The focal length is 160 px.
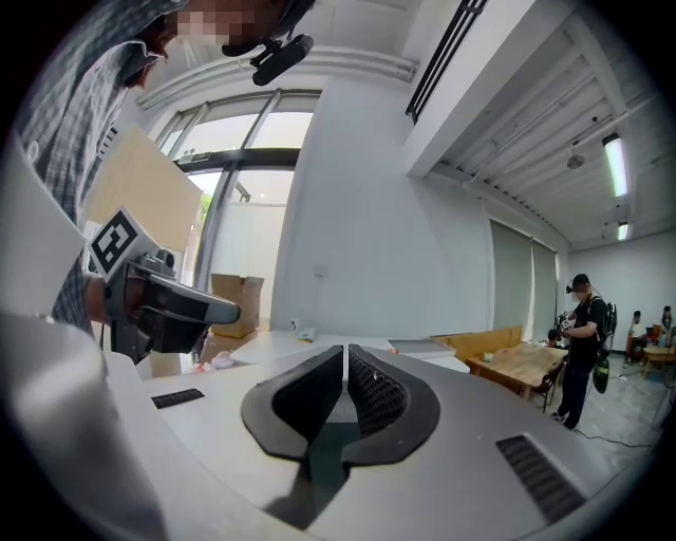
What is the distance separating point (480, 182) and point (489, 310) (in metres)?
1.634

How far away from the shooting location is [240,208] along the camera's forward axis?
161.7 cm

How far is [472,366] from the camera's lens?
124.7cm

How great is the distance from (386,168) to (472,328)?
200.6 centimetres

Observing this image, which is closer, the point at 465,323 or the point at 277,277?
the point at 277,277

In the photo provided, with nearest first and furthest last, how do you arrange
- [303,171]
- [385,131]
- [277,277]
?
[277,277]
[303,171]
[385,131]

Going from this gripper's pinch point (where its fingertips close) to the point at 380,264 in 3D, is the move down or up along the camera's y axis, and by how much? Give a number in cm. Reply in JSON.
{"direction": "up", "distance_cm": 9.5}

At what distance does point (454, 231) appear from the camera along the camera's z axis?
1.533 meters

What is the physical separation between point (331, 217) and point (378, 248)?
515mm

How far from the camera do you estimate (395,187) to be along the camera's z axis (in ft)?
4.923

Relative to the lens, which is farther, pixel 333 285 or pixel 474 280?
pixel 474 280

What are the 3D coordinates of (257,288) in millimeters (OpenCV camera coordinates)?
(-705, 159, 1196)

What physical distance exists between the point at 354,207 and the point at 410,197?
625mm

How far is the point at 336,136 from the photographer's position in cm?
150.4

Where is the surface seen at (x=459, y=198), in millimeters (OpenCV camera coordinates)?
(1418, -873, 1604)

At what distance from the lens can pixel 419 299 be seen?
140.0cm

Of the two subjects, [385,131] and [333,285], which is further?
[385,131]

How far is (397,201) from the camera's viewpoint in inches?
58.43

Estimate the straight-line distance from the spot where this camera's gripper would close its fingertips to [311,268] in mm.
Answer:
1253

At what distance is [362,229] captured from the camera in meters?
1.410

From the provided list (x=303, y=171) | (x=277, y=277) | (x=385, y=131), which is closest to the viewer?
(x=277, y=277)

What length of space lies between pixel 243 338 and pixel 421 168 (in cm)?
222.9

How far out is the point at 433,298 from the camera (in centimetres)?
141.8

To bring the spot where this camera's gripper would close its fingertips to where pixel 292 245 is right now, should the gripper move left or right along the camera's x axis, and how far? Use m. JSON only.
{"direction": "left", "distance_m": 0.442}

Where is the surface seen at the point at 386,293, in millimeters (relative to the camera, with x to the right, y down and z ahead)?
(370, 210, 1371)

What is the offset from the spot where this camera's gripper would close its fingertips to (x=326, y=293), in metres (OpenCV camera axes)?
(-0.136, 0.147, 1.215)

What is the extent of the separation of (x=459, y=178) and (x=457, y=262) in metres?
1.036
